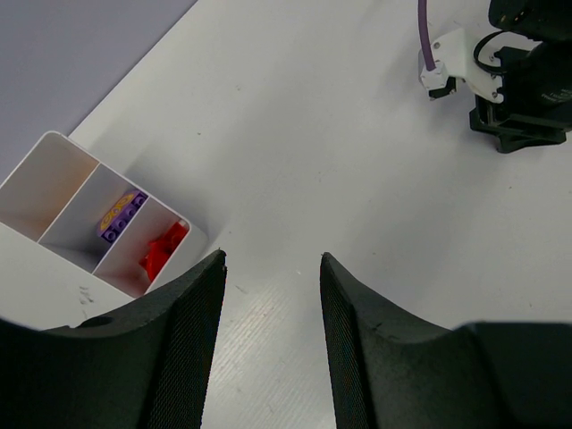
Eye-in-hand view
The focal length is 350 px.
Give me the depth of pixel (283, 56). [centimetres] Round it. approx. 48 cm
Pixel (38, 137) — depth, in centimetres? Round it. approx. 45 cm
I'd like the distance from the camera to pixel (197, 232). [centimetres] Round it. approx. 38 cm
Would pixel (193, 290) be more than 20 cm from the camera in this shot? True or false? false
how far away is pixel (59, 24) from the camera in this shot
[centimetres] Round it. approx. 38 cm
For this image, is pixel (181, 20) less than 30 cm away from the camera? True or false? false
